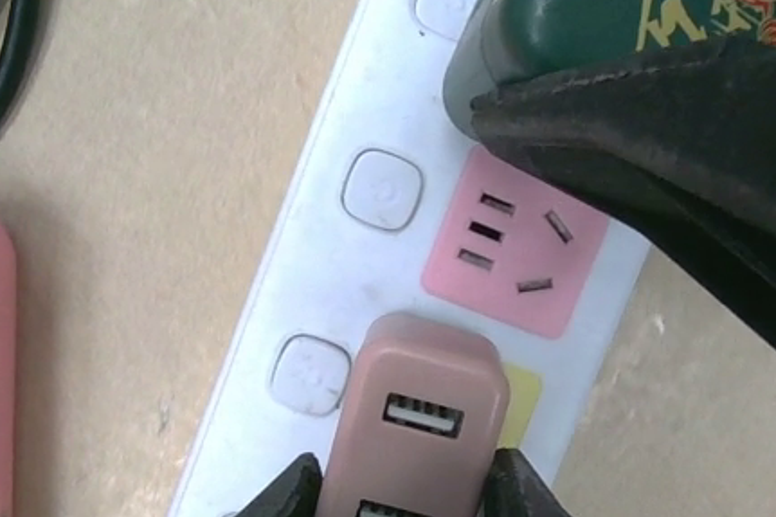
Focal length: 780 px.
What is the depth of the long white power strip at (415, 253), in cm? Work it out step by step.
Real span ≈ 7.7 cm
Edge pixels: (284, 204), (616, 329)
Span in pixels = √((616 - 284)² + (329 - 204)²) = 355 px
Distance from the camera = focal length · real span / span in pixels = 780 · 7.7 / 355 = 16.9 cm
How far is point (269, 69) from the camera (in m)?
0.183
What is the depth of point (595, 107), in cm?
8.0
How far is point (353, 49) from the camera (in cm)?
15.3
